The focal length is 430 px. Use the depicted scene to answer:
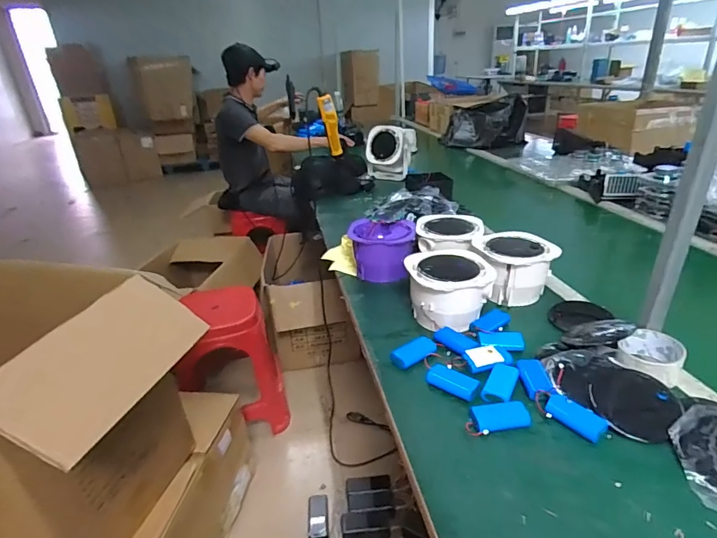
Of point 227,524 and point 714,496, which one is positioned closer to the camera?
point 714,496

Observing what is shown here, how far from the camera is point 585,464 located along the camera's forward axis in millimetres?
482

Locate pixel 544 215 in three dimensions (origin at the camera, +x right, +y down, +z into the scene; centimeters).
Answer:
(64.4, -18.5, 147.3)

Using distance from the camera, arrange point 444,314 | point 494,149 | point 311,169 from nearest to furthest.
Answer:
point 444,314, point 311,169, point 494,149

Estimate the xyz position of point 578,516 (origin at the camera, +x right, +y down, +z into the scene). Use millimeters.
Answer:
(223, 249, 430)

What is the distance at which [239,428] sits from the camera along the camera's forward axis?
1.312 meters

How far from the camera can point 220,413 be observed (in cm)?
124.6

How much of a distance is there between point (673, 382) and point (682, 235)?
0.200 meters

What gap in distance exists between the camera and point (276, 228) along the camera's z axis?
2.595 metres

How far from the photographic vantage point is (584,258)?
1330mm

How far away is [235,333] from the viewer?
1.484 meters

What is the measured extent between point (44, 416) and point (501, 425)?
0.894 metres

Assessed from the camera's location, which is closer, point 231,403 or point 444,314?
point 444,314

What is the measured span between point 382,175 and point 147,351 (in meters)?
1.134

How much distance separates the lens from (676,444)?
49.0 centimetres

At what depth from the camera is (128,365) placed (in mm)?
1071

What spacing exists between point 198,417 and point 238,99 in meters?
1.887

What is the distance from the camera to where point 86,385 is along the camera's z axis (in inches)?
38.29

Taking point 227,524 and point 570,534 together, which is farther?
point 227,524

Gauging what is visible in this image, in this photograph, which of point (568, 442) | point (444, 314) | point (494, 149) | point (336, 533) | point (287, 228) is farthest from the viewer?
point (287, 228)

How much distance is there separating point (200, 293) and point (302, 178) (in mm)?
587

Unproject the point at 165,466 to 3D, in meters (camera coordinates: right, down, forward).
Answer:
(-0.433, 0.444, 0.998)

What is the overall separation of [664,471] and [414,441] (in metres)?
0.276
